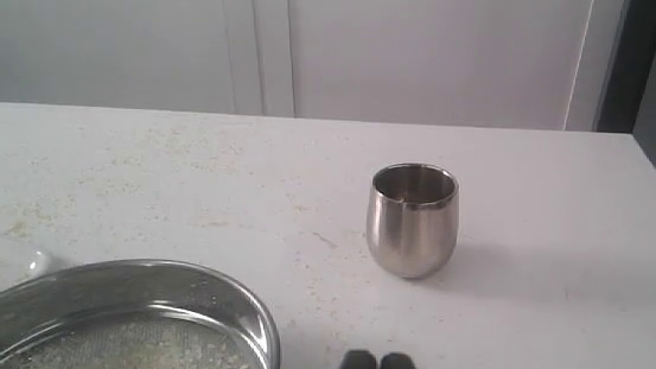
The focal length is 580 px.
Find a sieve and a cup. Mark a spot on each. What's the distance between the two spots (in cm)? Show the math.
Sieve: at (140, 363), depth ≈ 39.0 cm
Cup: at (412, 217), depth ≈ 43.6 cm
Difference in the image plane ≈ 20.8 cm
Depth difference = 43.6 - 39.0 = 4.6 cm
Straight-line distance = √(difference in the image plane² + depth difference²) = √(20.8² + 4.6²) = 21.3 cm
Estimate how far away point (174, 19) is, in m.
1.023
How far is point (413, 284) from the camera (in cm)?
47.6
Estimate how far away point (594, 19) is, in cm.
94.3
